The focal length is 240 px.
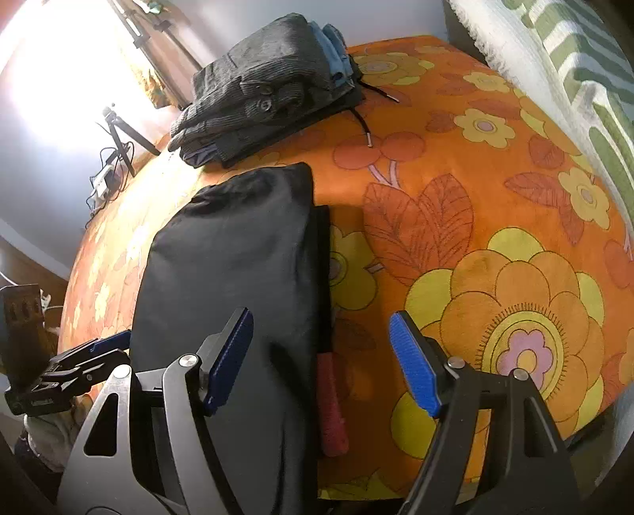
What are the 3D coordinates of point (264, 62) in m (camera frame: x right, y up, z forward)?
(-0.054, 0.186, 0.185)

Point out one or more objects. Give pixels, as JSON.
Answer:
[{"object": "red band", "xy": [332, 404]}]

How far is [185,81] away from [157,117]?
136mm

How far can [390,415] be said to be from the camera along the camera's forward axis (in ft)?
0.37

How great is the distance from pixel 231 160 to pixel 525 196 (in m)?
0.30

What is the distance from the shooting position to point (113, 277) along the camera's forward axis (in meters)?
0.29

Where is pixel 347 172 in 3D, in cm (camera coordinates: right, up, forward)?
(2.5, 6.8, 20.4)

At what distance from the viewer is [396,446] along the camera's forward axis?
101 mm

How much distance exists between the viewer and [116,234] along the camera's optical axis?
0.36m

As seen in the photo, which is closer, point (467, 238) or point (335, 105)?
point (467, 238)

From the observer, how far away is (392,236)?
0.535 feet

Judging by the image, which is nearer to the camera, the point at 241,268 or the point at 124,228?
the point at 241,268

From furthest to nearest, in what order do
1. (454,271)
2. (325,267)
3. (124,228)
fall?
(124,228) → (325,267) → (454,271)

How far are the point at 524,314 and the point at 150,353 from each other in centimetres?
26.6

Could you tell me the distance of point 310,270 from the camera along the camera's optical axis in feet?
0.45

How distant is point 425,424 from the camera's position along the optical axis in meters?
0.10

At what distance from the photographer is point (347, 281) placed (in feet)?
0.52

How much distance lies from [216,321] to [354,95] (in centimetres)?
26.8
